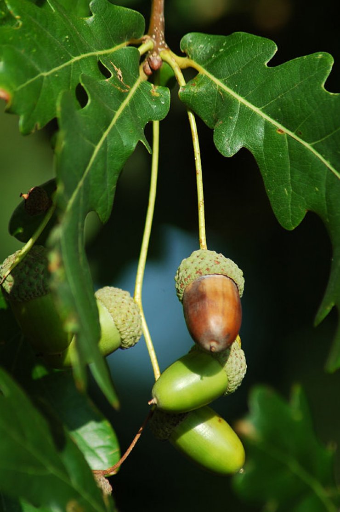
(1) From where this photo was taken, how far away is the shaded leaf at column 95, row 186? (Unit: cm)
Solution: 24.2 cm
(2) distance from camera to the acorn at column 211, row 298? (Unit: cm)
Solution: 24.9 cm
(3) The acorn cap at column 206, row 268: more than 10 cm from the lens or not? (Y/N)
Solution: Y
